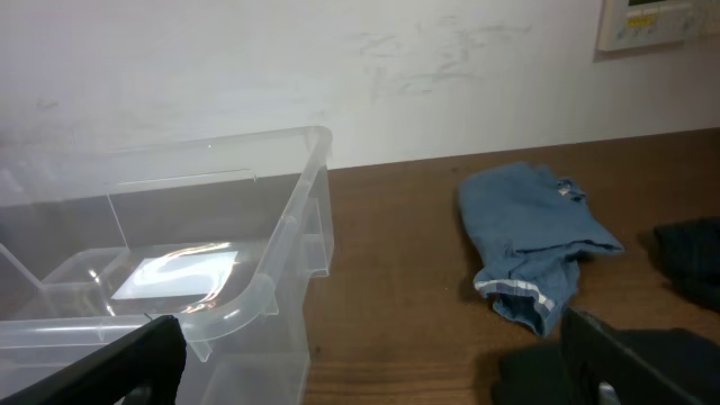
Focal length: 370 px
> Between the blue cloth located at (531, 225) and the container located at (178, 230), which sits farther from the robot's fingertips?
the container
> Keeping the dark cloth located at (689, 240) where it is, which way must the blue cloth located at (531, 225) be moved to reach it, right or left?
right
